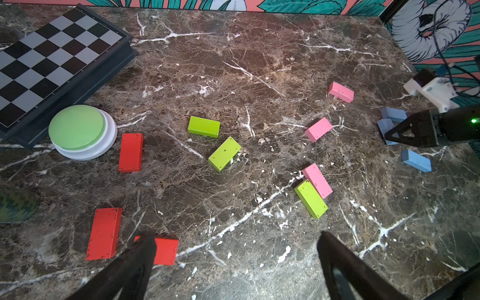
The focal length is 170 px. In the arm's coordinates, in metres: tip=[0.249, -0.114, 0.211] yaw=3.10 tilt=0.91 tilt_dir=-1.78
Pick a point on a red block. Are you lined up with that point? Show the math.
Red block: pixel (166, 251)
Where the gripper would land if lowered vertically: (210, 230)
Error right in the image ≈ -0.062 m
Error up in the image ≈ -0.025 m
Image right, in the arm's axes = (cos(yaw), sin(yaw)) = (cos(3.10), sin(3.10)) = (-0.999, 0.042)
Image up, in the arm's axes = (-sin(yaw), cos(yaw)) = (-0.042, -0.999)
Move = error right * image right + error up * image up = -0.062 * (-0.999, 0.042) + (-0.025) * (-0.042, -0.999) = (0.063, 0.022) m
New position = tip + move = (0.249, -0.114) + (0.063, 0.022) = (0.312, -0.092) m
Length of the move = sqrt(0.063^2 + 0.022^2) = 0.067 m
Lined up (within 0.02 m)? 0.067 >= 0.02, so no
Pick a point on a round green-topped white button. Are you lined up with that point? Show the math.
Round green-topped white button: pixel (78, 126)
Where the gripper would land if lowered vertically: (210, 230)
Error right in the image ≈ -0.213 m
Error up in the image ≈ 0.137 m
Image right, in the arm's axes = (cos(yaw), sin(yaw)) = (cos(3.10), sin(3.10)) = (-0.999, 0.042)
Image up, in the arm's axes = (-sin(yaw), cos(yaw)) = (-0.042, -0.999)
Move = error right * image right + error up * image up = -0.213 * (-0.999, 0.042) + 0.137 * (-0.042, -0.999) = (0.207, -0.146) m
New position = tip + move = (0.249, -0.114) + (0.207, -0.146) = (0.456, -0.260) m
Length of the move = sqrt(0.207^2 + (-0.146)^2) = 0.253 m
Lined up (within 0.02 m)? 0.253 >= 0.02, so no
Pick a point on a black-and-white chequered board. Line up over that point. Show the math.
Black-and-white chequered board: pixel (52, 65)
Where the gripper would land if lowered vertically: (210, 230)
Error right in the image ≈ -0.280 m
Error up in the image ≈ 0.237 m
Image right, in the arm's axes = (cos(yaw), sin(yaw)) = (cos(3.10), sin(3.10)) = (-0.999, 0.042)
Image up, in the arm's axes = (-sin(yaw), cos(yaw)) = (-0.042, -0.999)
Move = error right * image right + error up * image up = -0.280 * (-0.999, 0.042) + 0.237 * (-0.042, -0.999) = (0.270, -0.249) m
New position = tip + move = (0.249, -0.114) + (0.270, -0.249) = (0.519, -0.363) m
Length of the move = sqrt(0.270^2 + (-0.249)^2) = 0.367 m
Lined up already (within 0.02 m)? 0.367 >= 0.02, so no
